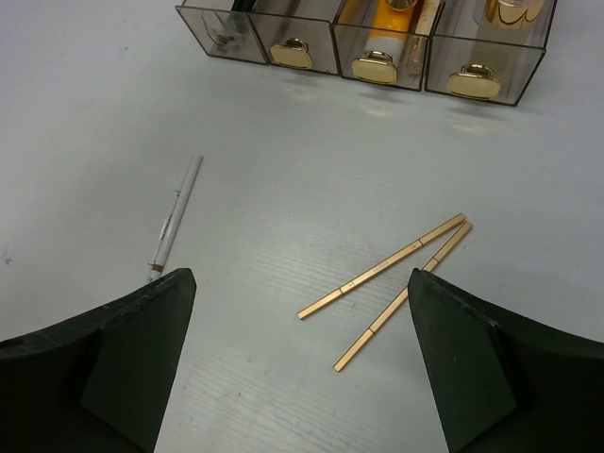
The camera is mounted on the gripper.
how far is the point at (369, 375) from the white pencil @ (177, 209) in real life
[m]
0.223 m
Find the depth of the white pencil @ (177, 209). [m]
0.352 m
What's the distance to the point at (300, 137) from the camera position? [m]
0.349 m
